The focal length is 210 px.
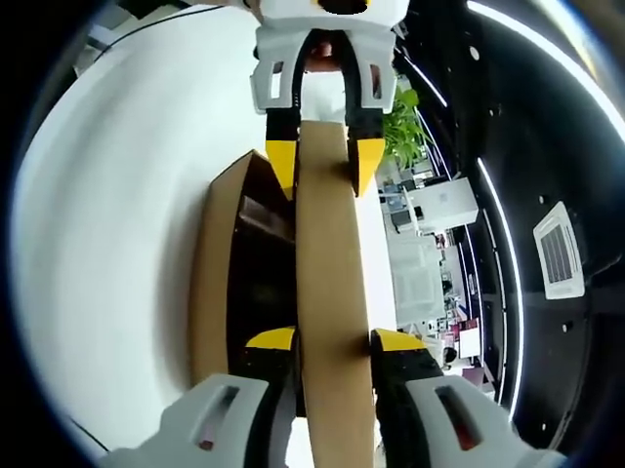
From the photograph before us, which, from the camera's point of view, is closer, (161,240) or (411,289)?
(161,240)

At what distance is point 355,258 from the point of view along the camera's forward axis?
122 mm

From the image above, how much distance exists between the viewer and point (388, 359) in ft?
0.241

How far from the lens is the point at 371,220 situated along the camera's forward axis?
2.961ft

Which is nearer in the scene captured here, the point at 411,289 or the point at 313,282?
the point at 313,282

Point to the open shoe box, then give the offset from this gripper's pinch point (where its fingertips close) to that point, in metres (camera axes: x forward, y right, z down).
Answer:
(220, 283), offset (0.032, -0.103, -0.016)

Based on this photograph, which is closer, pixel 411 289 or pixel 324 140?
pixel 324 140

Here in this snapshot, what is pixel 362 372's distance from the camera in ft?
0.313

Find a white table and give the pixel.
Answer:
[107, 195]

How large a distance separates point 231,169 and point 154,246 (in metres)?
0.129

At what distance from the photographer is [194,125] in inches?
9.08

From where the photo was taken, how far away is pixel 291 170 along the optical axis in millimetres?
136

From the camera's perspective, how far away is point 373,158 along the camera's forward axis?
139mm

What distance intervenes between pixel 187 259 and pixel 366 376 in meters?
0.223

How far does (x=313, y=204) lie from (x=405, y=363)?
0.109m

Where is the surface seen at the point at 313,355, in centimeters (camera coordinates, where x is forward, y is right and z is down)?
(9.9, -0.6, 6.4)

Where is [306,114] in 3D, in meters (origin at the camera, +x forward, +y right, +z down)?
(0.562, -0.061, -0.390)

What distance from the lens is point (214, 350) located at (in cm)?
14.2

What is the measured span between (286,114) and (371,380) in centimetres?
17.1
